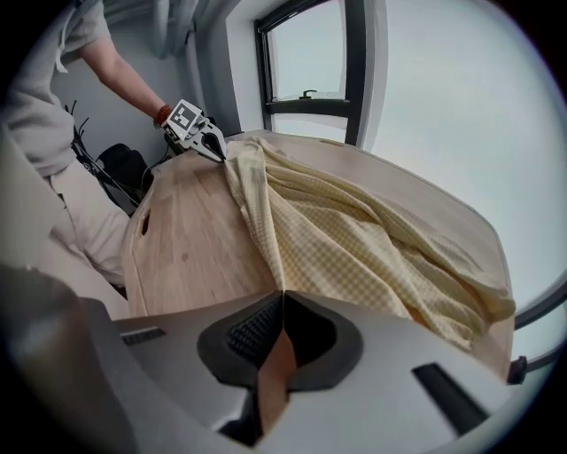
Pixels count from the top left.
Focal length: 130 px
Which one is more distant from the lens: the surface at (316, 225) or the surface at (337, 281)? The surface at (316, 225) lies farther out.
Tell me the distance between the surface at (404, 226) and the surface at (260, 247). About 19.1 cm apart.
Quick one: the surface at (404, 226) or the surface at (371, 144), which is farther out from the camera? It would be the surface at (371, 144).
Looking at this photo, what's the depth of the surface at (260, 247)? 15.9 cm, roughly.
Under 20 cm from the camera, the surface at (194, 304)? yes
Compute the depth of the surface at (229, 239) in camera coordinates. Roughly 17.8 cm.
Compute the norm of the vector from the surface at (371, 144) to the surface at (316, 225). Roughly 83.8 cm.
